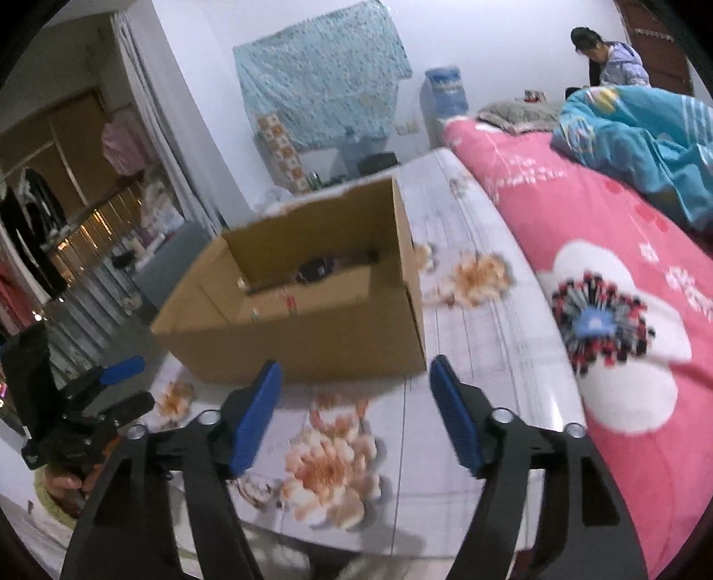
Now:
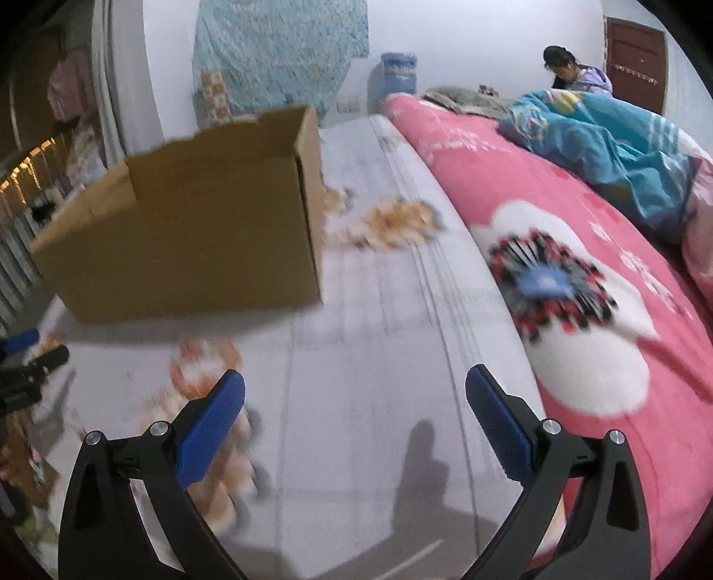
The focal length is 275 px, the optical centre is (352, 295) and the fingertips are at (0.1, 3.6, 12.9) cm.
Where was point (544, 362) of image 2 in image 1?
[589, 391]
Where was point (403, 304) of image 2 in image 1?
[485, 355]
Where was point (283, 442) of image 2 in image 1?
[401, 460]
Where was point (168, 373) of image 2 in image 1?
[307, 416]
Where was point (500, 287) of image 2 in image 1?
[560, 329]
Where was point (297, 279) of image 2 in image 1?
[408, 354]
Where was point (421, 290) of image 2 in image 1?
[498, 342]
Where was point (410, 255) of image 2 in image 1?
[489, 311]
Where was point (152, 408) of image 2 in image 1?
[295, 443]
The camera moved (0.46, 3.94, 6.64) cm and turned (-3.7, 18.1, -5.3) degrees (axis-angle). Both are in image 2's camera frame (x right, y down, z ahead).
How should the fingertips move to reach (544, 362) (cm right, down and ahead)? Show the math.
In image 1: (589, 391)
Lens distortion: too large to triangulate
Depth ≈ 14.6 cm
Right of the camera ≈ 12.7 cm
Down from the camera ≈ 4.4 cm
From the fingertips = (right, down, depth) − fingertips = (12.7, 4.4, 14.6) − (0.1, 3.6, 12.9) = (12.6, 0.8, 1.7) cm
Between the fingers? no
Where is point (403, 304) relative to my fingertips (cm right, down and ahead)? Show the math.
In image 1: (485, 355)
Lens distortion: too large to triangulate
Depth ≈ 18.7 cm
Right of the camera = (x − centre x) × depth ÷ focal length = (403 − 352) × 18.7 ÷ 275 = 3.5 cm
Down from the camera = (y − centre y) × depth ÷ focal length = (304 − 295) × 18.7 ÷ 275 = 0.6 cm
From the fingertips = (right, down, depth) − fingertips = (3.5, 0.6, 18.7) − (0.1, 3.6, 12.9) = (3.4, -3.0, 5.8) cm
Between the fingers? no
